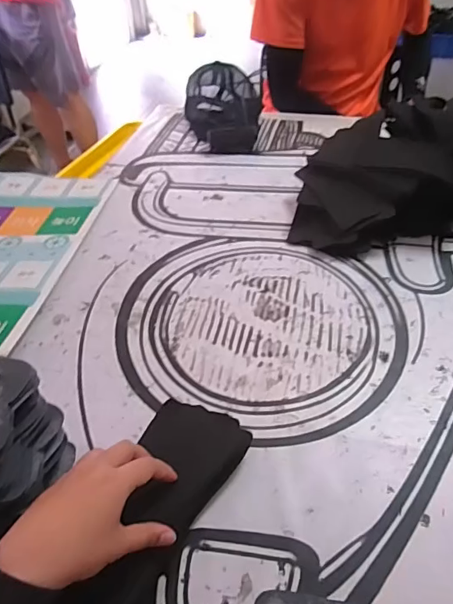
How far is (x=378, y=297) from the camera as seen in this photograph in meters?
0.63

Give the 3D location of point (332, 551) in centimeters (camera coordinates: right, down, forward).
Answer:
(9.6, 22.6, 38.8)

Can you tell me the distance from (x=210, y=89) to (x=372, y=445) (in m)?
0.86

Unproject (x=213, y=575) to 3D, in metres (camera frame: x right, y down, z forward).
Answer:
(-0.011, 0.241, 0.385)

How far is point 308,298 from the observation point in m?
0.63

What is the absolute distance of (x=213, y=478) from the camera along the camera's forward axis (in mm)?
430

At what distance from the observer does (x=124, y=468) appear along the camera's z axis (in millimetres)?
364

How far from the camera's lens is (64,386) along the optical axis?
55.1cm

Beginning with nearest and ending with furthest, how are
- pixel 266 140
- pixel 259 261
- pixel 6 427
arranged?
1. pixel 6 427
2. pixel 259 261
3. pixel 266 140

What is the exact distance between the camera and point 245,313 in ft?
2.03

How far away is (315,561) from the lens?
38.4cm

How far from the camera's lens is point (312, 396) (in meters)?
0.51

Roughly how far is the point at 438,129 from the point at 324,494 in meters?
0.60

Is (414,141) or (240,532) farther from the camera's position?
(414,141)

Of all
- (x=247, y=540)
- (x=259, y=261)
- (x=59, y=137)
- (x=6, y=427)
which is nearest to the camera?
(x=6, y=427)

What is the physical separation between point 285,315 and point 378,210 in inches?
8.81

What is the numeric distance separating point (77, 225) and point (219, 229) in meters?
0.24

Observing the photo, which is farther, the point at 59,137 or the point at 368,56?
the point at 59,137

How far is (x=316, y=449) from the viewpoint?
462 millimetres

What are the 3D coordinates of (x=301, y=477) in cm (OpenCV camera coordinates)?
(7.6, 17.8, 44.3)

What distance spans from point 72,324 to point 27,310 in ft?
0.21

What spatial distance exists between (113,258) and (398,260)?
441mm
